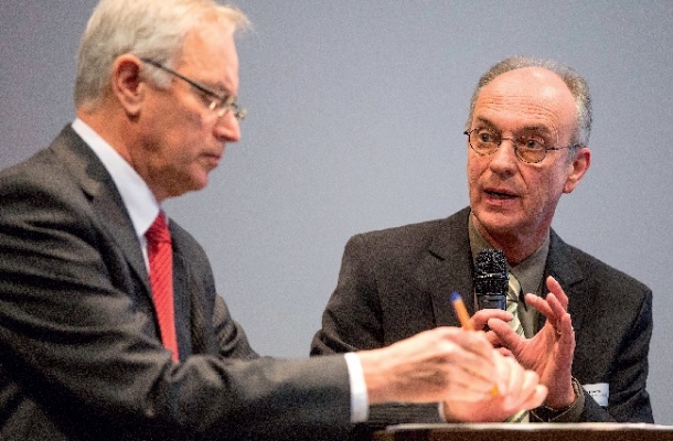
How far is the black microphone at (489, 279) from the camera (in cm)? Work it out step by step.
Edge pixels: (491, 248), (491, 308)
Actual size across the line of sight ≈ 14.0 cm
Apparent size = 308 − 248 = 60 px
Focal length ≈ 2150 px
Depth = focal length × actual size ÷ apparent size = 2150 × 14.0 ÷ 60 = 501.7 cm
